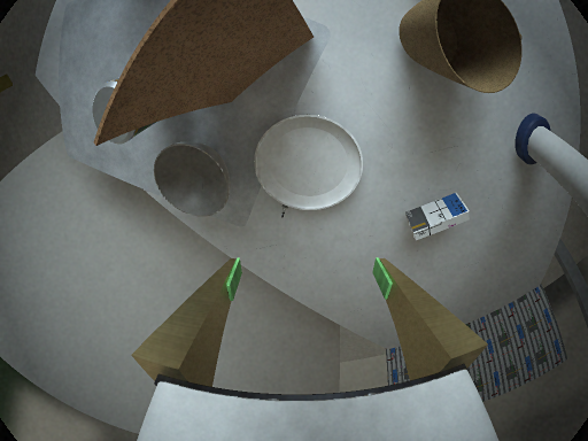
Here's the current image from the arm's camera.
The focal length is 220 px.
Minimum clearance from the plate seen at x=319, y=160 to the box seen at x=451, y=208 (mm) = 109
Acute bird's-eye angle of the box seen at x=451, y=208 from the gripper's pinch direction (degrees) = 31
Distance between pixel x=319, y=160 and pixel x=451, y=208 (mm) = 222
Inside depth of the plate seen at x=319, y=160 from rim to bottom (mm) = 10
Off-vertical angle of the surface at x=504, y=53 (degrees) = 2
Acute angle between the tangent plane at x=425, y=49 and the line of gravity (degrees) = 3
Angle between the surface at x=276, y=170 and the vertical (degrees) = 88
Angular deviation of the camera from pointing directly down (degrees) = 43
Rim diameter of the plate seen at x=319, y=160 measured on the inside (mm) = 143
